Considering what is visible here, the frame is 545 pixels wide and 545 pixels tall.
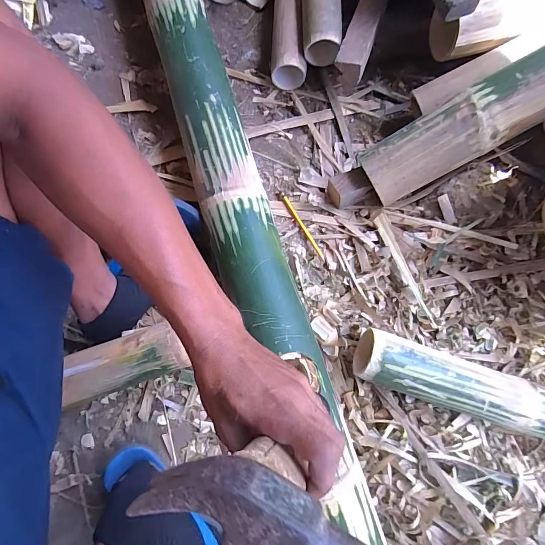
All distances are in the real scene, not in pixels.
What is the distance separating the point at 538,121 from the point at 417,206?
211mm

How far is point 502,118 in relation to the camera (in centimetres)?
52.1

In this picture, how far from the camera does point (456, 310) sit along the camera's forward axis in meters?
0.597

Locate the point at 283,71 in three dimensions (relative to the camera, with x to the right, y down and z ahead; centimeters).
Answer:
(2.2, -39.6, 67.8)

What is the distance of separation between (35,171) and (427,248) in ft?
1.874

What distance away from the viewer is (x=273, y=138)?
26.68 inches

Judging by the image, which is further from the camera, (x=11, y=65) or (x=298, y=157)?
(x=298, y=157)

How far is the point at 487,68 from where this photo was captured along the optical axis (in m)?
0.601

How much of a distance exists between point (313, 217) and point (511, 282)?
369 mm

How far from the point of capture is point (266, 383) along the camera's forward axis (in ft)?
0.820

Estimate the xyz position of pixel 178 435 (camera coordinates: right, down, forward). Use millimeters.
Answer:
(-142, 247, 523)

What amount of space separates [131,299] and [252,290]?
182 millimetres

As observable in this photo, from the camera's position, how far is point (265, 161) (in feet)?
2.184

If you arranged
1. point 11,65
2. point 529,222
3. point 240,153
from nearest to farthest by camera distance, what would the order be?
1. point 11,65
2. point 240,153
3. point 529,222

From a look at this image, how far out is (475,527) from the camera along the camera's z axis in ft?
1.504

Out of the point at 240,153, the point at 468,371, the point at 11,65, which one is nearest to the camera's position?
the point at 11,65

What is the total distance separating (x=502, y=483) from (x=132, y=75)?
0.973m

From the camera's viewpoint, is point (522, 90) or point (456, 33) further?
point (456, 33)

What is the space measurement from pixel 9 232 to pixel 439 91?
695 millimetres

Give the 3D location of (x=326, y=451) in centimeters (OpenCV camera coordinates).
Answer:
(3.4, 11.3, 21.8)

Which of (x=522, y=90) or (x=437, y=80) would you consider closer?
(x=522, y=90)

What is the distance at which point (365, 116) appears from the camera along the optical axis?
71.5 cm

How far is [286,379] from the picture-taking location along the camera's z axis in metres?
0.259
